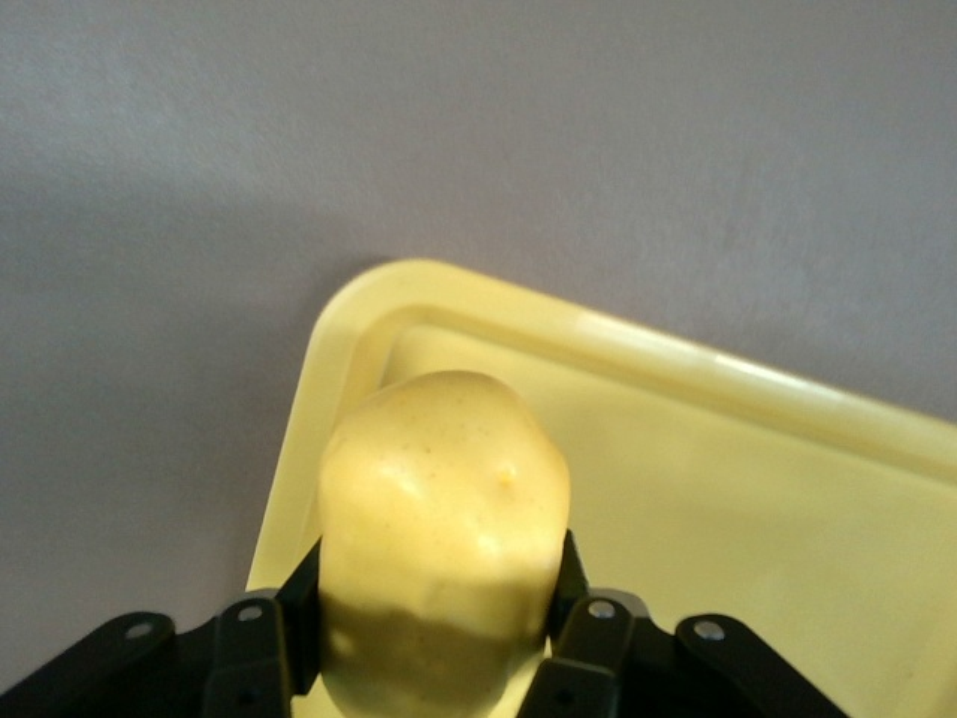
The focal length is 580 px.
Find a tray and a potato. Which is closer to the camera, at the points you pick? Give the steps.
Tray: at (782, 501), depth ~ 23.0 cm
Potato: at (443, 479), depth ~ 13.0 cm
Compare the depths: 13.0 < 23.0
Closer to the camera: potato
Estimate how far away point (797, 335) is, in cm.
22.0
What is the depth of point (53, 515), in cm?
23.3
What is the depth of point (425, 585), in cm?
12.9
